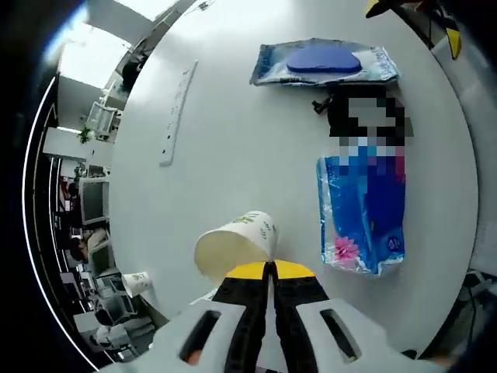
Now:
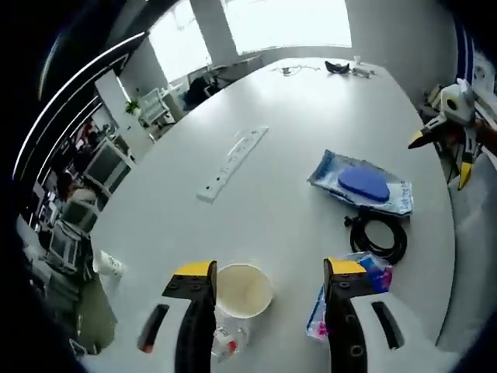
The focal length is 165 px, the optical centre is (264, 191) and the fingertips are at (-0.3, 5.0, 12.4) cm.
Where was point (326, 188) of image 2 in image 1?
[274, 81]
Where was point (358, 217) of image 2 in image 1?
[329, 98]
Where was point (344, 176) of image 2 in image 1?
[293, 61]
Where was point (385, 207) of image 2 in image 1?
[360, 77]
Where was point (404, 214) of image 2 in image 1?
[389, 79]
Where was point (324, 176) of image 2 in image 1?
[268, 71]
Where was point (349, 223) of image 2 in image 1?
[320, 108]
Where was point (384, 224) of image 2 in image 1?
[368, 99]
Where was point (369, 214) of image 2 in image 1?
[342, 92]
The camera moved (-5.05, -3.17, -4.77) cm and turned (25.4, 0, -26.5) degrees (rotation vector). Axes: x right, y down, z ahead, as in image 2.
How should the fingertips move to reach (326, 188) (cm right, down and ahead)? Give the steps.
In image 1: (274, 81)
Lens distortion: too large to triangulate
Depth by eye ~ 28.5 cm
Right of the camera ~ 11.2 cm
Down from the camera ~ -0.6 cm
Offset = (right, down, depth) - fingertips = (11.2, -0.6, 28.5) - (-0.3, 5.0, 12.4) = (11.5, -5.6, 16.1) cm
Between the fingers? no
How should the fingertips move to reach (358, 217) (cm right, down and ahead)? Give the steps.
In image 1: (329, 98)
Lens distortion: large, but it has little effect on this depth
With the camera's turn undone = (329, 98) rotated by (-25.4, 0, 26.5) degrees = (339, 211)
Shift in x = 339 - 358 = -19 px
Pixels from centre = 339 - 264 = 75 px
Depth = (focal length * move right - pixels from centre * move ahead) / shift = (165 * (-5.05) - 75 * (-4.77)) / (-19) = (-833.25 - (-357.75)) / (-19) = -475.5 / (-19) = 25.0 cm
Right of the camera ~ 16.2 cm
Down from the camera ~ 4.4 cm
Offset = (right, down, depth) - fingertips = (16.2, 4.4, 25.0) - (-0.3, 5.0, 12.4) = (16.5, -0.6, 12.6) cm
Between the fingers? no
